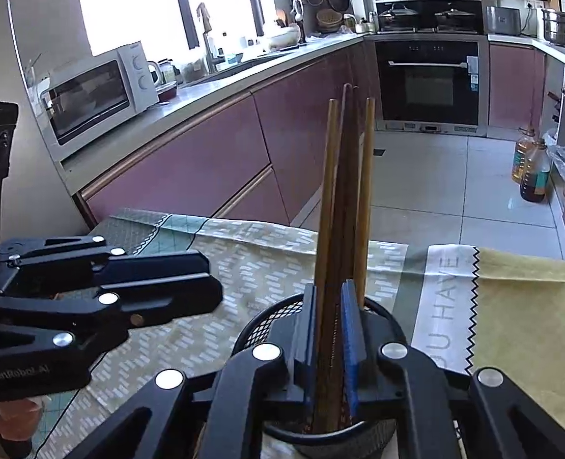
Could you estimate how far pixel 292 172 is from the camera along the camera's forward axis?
1.382 m

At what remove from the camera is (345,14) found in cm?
214.1

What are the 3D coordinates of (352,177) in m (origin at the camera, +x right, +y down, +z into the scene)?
(0.036, -0.027, 0.155)

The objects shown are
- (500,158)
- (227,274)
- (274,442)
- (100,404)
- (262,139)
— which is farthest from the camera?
(500,158)

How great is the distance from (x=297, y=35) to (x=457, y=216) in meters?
1.553

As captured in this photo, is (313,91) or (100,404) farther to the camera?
(313,91)

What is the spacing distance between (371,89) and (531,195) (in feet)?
4.531

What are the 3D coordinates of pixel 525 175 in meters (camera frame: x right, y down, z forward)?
(1.245, -0.271, 1.244)

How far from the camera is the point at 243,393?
0.065 meters

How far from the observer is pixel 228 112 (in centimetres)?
97.2

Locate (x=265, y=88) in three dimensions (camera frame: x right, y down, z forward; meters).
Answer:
(-0.076, -0.540, 1.122)

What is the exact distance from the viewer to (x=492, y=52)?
4.693 ft

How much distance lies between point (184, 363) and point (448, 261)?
0.261m

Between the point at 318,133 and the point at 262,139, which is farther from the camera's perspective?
the point at 318,133

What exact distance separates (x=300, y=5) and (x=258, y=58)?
763mm

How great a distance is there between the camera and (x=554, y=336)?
165 millimetres

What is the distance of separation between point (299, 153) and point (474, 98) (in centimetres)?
137.0

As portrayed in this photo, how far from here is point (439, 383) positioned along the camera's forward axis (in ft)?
0.201

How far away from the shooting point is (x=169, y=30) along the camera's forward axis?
4.494 feet

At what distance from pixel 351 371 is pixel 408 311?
0.628 ft

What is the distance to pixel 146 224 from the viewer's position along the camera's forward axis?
1.535 feet

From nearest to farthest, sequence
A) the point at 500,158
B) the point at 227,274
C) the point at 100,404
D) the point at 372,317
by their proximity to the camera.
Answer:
the point at 372,317, the point at 100,404, the point at 227,274, the point at 500,158

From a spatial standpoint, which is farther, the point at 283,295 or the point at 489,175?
the point at 489,175
